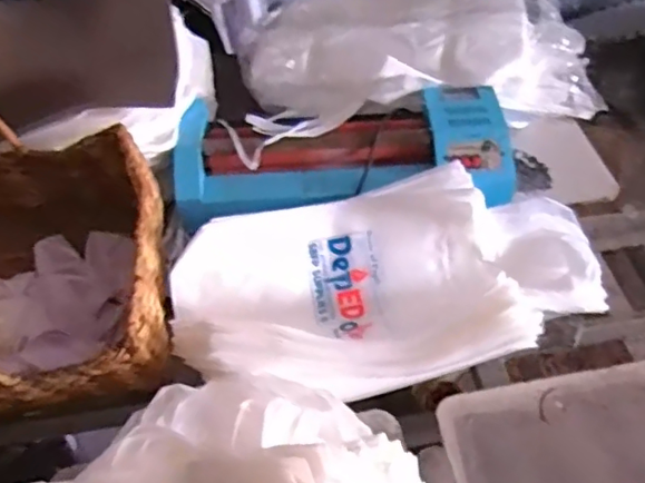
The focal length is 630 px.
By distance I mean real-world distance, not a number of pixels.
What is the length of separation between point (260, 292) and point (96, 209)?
0.30m

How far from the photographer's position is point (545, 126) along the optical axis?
1108 mm

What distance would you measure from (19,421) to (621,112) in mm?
2373

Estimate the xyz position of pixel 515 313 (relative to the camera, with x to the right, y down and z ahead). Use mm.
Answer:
(225, 84, 715)

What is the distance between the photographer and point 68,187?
950 mm

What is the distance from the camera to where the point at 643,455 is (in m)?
0.69

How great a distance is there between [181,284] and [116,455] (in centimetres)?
35.4

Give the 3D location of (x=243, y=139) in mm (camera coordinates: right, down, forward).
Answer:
(-117, -153, 1009)

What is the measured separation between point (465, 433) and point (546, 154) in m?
0.57

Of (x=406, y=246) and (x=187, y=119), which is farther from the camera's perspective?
(x=187, y=119)

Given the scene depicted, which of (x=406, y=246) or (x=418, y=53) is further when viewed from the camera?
(x=418, y=53)

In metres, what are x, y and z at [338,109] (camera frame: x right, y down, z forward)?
(0.029, -0.211, 1.054)

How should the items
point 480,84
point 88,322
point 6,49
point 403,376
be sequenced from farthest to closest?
point 480,84 → point 6,49 → point 88,322 → point 403,376

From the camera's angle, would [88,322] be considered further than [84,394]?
Yes

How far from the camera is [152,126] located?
986mm

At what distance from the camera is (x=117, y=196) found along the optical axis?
964mm

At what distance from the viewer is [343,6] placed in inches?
58.70

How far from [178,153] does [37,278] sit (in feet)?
0.88

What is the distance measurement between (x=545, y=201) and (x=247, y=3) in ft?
4.28

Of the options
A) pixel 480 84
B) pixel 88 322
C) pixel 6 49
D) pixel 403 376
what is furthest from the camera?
pixel 480 84

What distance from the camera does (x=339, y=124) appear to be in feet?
3.42

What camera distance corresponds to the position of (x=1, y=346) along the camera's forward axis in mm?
803

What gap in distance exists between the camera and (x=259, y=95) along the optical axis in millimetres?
1148
